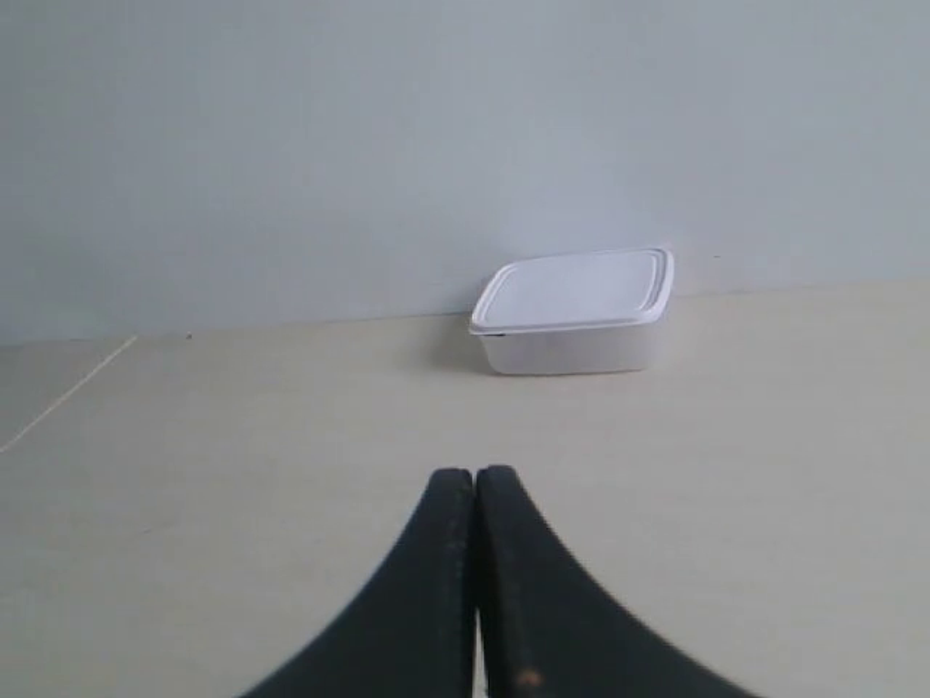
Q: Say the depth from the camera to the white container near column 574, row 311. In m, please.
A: Around 0.653 m.
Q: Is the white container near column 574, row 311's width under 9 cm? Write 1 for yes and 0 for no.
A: 0
